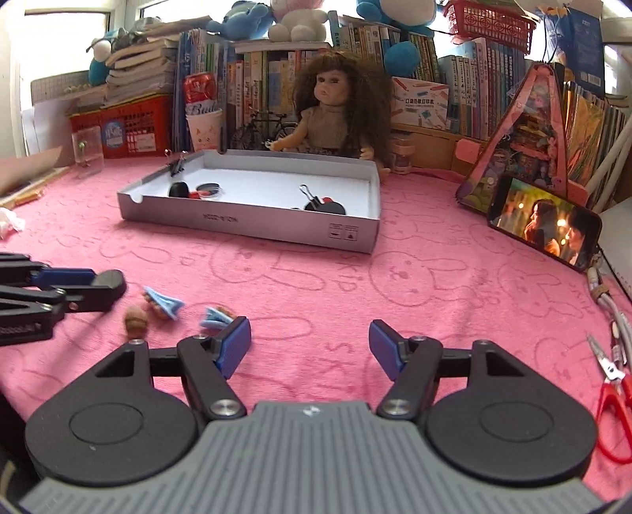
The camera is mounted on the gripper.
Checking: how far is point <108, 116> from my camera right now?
57.6 centimetres
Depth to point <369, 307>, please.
21.5 centimetres
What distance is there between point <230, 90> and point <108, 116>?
35.0 centimetres
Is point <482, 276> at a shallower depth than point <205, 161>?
yep
